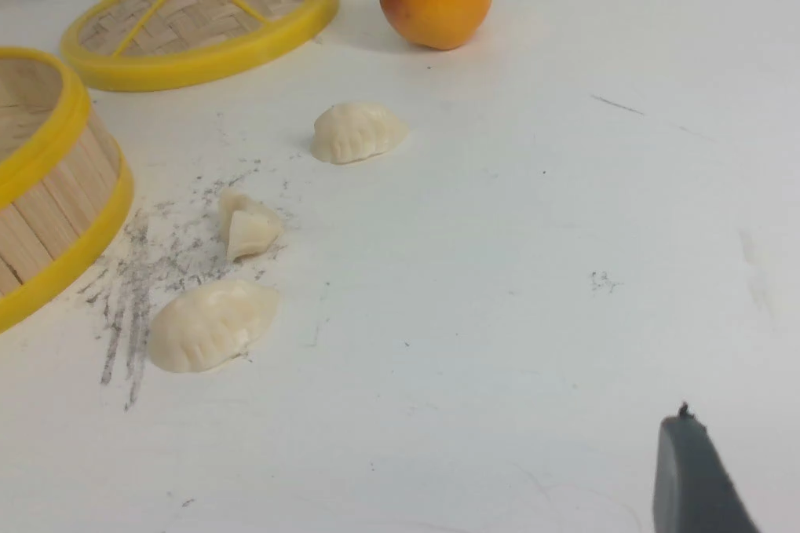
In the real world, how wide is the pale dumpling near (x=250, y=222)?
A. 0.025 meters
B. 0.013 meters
A
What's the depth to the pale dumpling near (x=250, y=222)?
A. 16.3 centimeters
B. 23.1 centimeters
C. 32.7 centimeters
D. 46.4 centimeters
C
